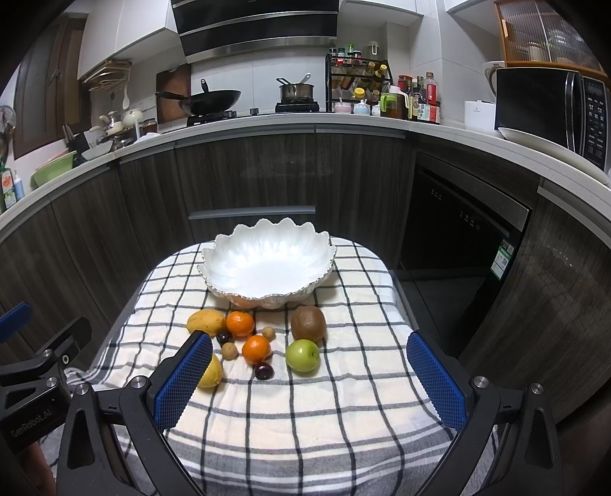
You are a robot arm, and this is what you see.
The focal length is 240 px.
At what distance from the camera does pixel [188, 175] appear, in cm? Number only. 87.9
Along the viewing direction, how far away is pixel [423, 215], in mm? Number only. 809
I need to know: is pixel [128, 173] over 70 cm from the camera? yes
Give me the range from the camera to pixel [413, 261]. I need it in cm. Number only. 93.0
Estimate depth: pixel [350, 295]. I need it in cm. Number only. 46.5
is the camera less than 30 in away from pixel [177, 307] yes
